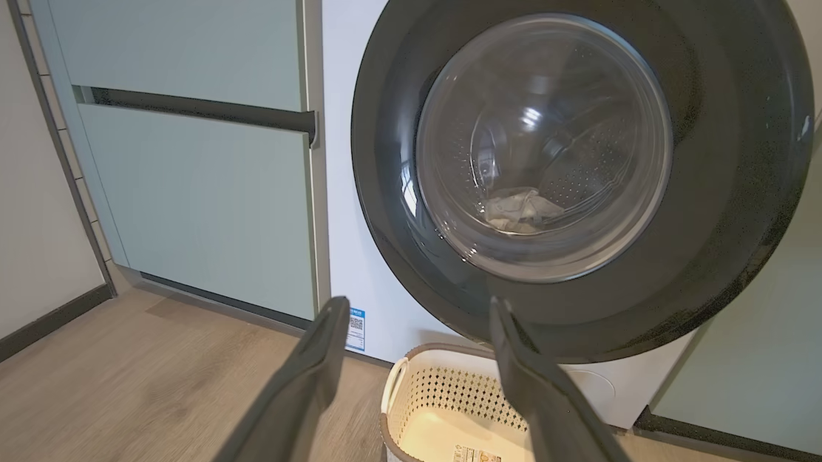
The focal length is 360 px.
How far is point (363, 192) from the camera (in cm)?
54.3
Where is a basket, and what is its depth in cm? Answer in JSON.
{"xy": [454, 429], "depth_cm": 65.6}
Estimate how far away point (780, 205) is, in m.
0.267
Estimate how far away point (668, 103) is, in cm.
30.5
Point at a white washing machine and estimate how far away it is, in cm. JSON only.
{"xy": [568, 136], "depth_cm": 46.0}
